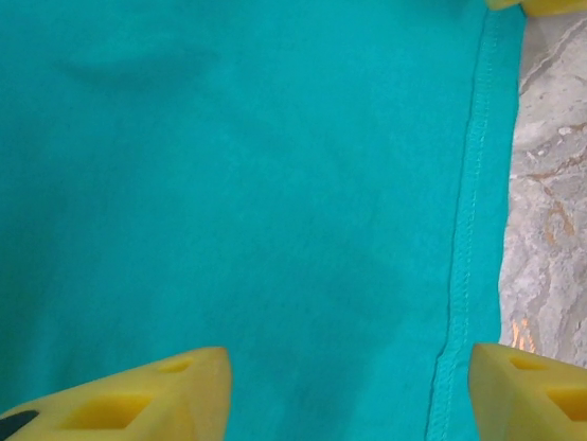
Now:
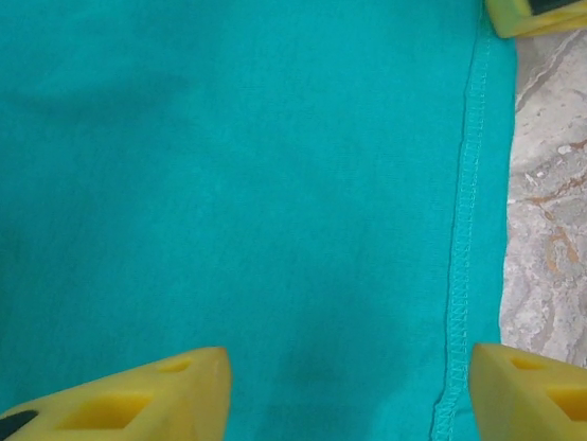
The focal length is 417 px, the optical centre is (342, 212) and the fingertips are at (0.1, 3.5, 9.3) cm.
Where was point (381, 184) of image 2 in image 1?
[394, 156]
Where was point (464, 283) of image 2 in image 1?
[467, 249]
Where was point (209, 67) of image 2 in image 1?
[239, 44]
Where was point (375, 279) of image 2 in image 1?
[385, 243]
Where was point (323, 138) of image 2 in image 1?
[341, 112]
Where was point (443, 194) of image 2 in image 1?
[450, 167]
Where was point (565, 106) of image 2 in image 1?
[566, 91]
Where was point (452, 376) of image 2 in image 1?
[454, 331]
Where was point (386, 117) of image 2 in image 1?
[399, 94]
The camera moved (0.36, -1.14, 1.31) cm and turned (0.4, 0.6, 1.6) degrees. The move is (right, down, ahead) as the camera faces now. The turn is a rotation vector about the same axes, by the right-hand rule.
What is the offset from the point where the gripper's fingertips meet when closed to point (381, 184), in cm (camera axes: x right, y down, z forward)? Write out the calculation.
In image 1: (394, 156)
Lens distortion: small
Corrected for the turn = (394, 156) rotated by (-0.4, -0.6, -1.6) degrees = (388, 158)
Parallax in y = 158 - 184 = -26 px
Pixels from centre = 158 - 212 = -54 px
Depth = (focal length · move down - pixels from centre · move ahead) / parallax = (417 · (-1.14) - (-54) · 1.31) / (-26) = (-475.38 - (-70.74)) / (-26) = -404.64 / (-26) = 15.6 cm
Right of the camera = (x - centre x) · depth / focal length = (381 - 342) · 15.6 / 417 = 1.5 cm
Down from the camera = (y - centre y) · depth / focal length = (184 - 212) · 15.6 / 417 = -1.0 cm
From the fingertips = (right, down, depth) - fingertips = (1.5, -1.0, 15.6) - (0.1, 3.5, 9.3) = (1.4, -4.5, 6.3) cm
Between the fingers? no
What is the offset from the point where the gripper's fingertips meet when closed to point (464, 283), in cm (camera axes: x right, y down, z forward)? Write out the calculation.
In image 1: (467, 249)
Lens distortion: small
Corrected for the turn = (467, 249) rotated by (-0.4, -0.6, -1.6) degrees = (463, 248)
Parallax in y = 248 - 283 = -35 px
Pixels from centre = 248 - 212 = 36 px
Depth = (focal length · move down - pixels from centre · move ahead) / parallax = (417 · (-1.14) - 36 · 1.31) / (-35) = (-475.38 - 47.16) / (-35) = -522.54 / (-35) = 14.9 cm
Right of the camera = (x - centre x) · depth / focal length = (464 - 342) · 14.9 / 417 = 4.4 cm
Down from the camera = (y - centre y) · depth / focal length = (283 - 212) · 14.9 / 417 = 2.5 cm
From the fingertips = (right, down, depth) - fingertips = (4.4, 2.5, 14.9) - (0.1, 3.5, 9.3) = (4.3, -1.0, 5.6) cm
Between the fingers? no
